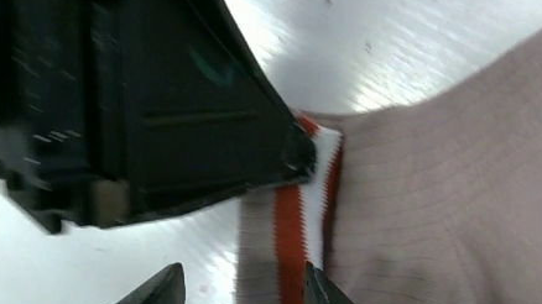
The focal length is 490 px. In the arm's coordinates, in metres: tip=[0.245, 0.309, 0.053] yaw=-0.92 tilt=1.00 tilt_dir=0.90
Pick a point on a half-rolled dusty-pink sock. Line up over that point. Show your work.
Half-rolled dusty-pink sock: at (489, 209)
Spot straight below the gripper: (276, 275)
Gap right in the image ≈ 0.073 m
Gap up in the image ≈ 0.023 m
Image right, in the arm's axes = (cos(yaw), sin(yaw)) = (cos(-0.92), sin(-0.92)) = (0.606, -0.796)
Image up, in the arm's axes = (-sin(yaw), cos(yaw)) = (0.796, 0.606)
Move = gap right × image right + gap up × image up = 0.073 × (0.606, -0.796) + 0.023 × (0.796, 0.606) = (0.063, -0.044) m
Goal = tip + move = (0.245, 0.309) + (0.063, -0.044) = (0.308, 0.265) m
Length of the move = √(0.063² + (-0.044)²) = 0.077 m
Lined up to begin with (within 0.02 m)? 0.077 ≥ 0.02, so no
